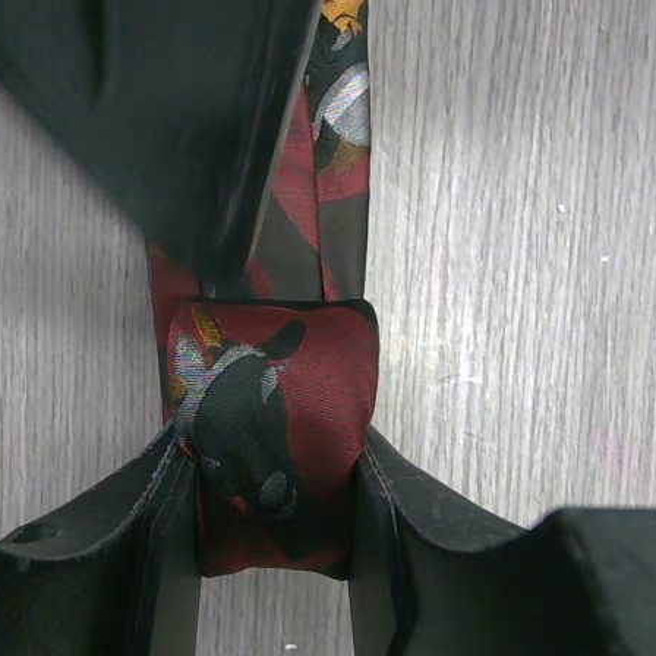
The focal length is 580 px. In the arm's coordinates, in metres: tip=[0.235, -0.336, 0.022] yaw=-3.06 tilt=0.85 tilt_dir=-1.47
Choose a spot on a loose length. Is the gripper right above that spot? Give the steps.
Loose length: pixel (337, 117)
Spot straight below the gripper: (274, 425)
Error right in the image ≈ 0.017 m
Error up in the image ≈ 0.080 m
Image right, in the arm's axes = (cos(yaw), sin(yaw)) = (cos(-3.06), sin(-3.06)) = (-0.997, -0.082)
Image up, in the arm's axes = (-sin(yaw), cos(yaw)) = (0.082, -0.997)
Move = error right * image right + error up * image up = 0.017 * (-0.997, -0.082) + 0.080 * (0.082, -0.997) = (-0.010, -0.081) m
Goal = tip + move = (0.235, -0.336) + (-0.010, -0.081) = (0.225, -0.417) m
Length of the move = sqrt((-0.010)^2 + (-0.081)^2) = 0.082 m
Lined up (within 0.02 m)? 0.082 >= 0.02, so no
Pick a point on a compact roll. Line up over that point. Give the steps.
Compact roll: pixel (274, 423)
Spot straight below the gripper: (274, 425)
Error right in the image ≈ 0.001 m
Error up in the image ≈ 0.006 m
Image right, in the arm's axes = (cos(yaw), sin(yaw)) = (cos(-3.06), sin(-3.06)) = (-0.997, -0.082)
Image up, in the arm's axes = (-sin(yaw), cos(yaw)) = (0.082, -0.997)
Move = error right * image right + error up * image up = 0.001 * (-0.997, -0.082) + 0.006 * (0.082, -0.997) = (-0.001, -0.006) m
Goal = tip + move = (0.235, -0.336) + (-0.001, -0.006) = (0.234, -0.342) m
Length of the move = sqrt((-0.001)^2 + (-0.006)^2) = 0.006 m
Already lined up (within 0.02 m)? 0.006 < 0.02, so yes
